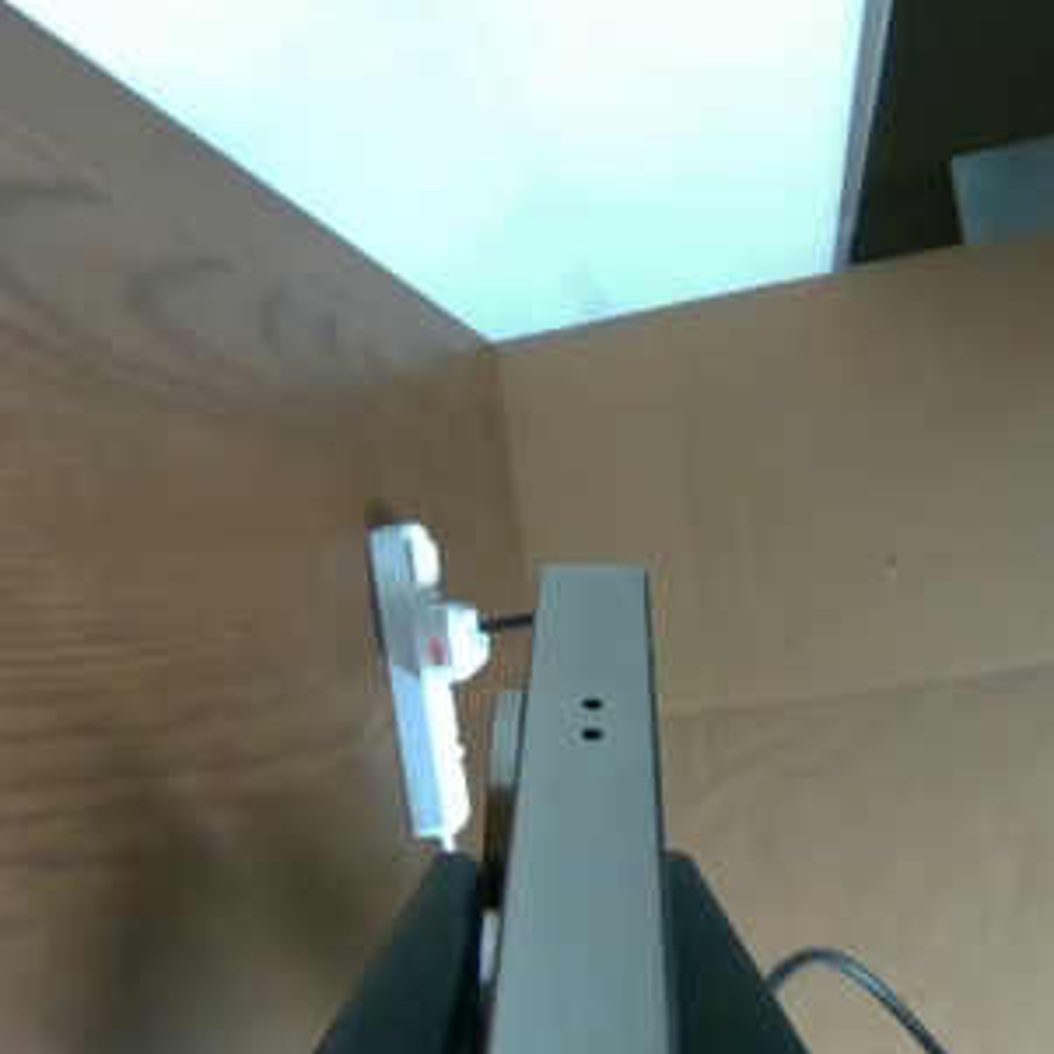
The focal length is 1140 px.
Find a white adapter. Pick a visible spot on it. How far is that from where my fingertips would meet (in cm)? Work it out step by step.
Where the fingertips would meet: pixel (558, 915), depth: about 9.5 cm
White adapter: pixel (432, 632), depth: about 73.6 cm
Ahead = object depth - fingertip depth = 73.6 - 9.5 = 64.1 cm
Right of the fingertips: about -8.8 cm
Down from the fingertips: about 4.3 cm
Total distance = sqrt(ahead^2 + right^2 + down^2) = sqrt(64.1^2 + (-8.8)^2 + 4.3^2) = 64.8 cm
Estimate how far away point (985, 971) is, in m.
1.060
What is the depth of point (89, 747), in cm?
43.2
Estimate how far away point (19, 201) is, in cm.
44.4
